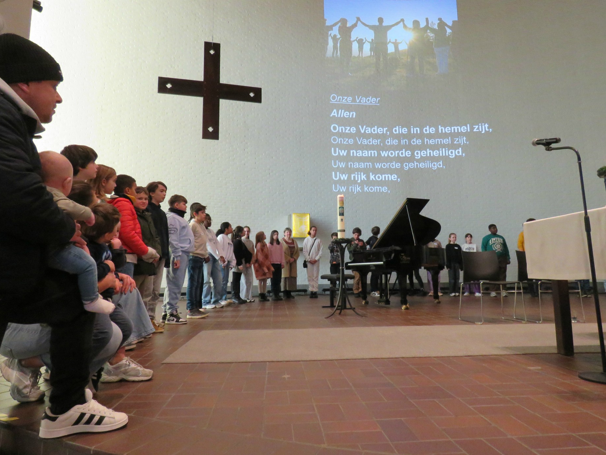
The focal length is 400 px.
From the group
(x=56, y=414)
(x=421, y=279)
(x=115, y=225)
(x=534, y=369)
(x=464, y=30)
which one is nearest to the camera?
(x=56, y=414)

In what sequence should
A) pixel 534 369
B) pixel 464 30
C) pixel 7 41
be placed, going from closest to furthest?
pixel 7 41
pixel 534 369
pixel 464 30

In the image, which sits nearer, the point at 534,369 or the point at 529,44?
the point at 534,369

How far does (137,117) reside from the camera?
27.4 feet

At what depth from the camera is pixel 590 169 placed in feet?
30.0

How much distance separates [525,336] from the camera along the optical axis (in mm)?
3183

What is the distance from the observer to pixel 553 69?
365 inches

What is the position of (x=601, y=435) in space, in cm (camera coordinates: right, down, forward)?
(100, 69, 135)

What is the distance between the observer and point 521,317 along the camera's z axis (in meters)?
4.48

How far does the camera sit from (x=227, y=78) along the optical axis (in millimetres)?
8838

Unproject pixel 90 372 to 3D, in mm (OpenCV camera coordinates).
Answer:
(-792, 542, 1505)

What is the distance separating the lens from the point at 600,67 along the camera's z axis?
364 inches

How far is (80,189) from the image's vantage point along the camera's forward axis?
1.66 meters

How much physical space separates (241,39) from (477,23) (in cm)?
540

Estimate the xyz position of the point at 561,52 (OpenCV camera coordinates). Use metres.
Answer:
(5.94, -4.01, 9.27)

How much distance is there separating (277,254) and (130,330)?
5.70m

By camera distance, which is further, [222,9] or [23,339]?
[222,9]

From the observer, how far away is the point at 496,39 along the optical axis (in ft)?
30.5

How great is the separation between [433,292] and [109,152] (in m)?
6.77

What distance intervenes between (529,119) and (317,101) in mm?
4857

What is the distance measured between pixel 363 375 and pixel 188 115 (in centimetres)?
767

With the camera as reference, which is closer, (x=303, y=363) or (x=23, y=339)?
(x=23, y=339)

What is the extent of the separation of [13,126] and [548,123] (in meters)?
10.5
